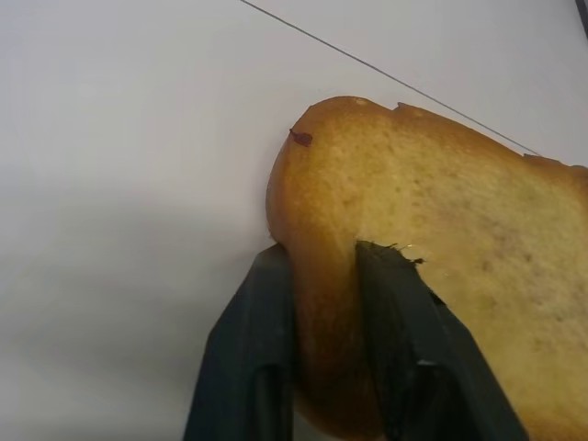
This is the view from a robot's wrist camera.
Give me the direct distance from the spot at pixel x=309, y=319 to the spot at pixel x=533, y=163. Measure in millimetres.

approximately 119 mm

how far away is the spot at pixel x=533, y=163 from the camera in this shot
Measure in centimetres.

approximately 14.4 cm

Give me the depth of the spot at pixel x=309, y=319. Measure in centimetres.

approximately 8.1 cm

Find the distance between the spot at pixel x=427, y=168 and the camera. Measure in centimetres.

approximately 11.4 cm

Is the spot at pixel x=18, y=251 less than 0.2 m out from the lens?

yes

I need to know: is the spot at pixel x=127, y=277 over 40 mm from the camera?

yes

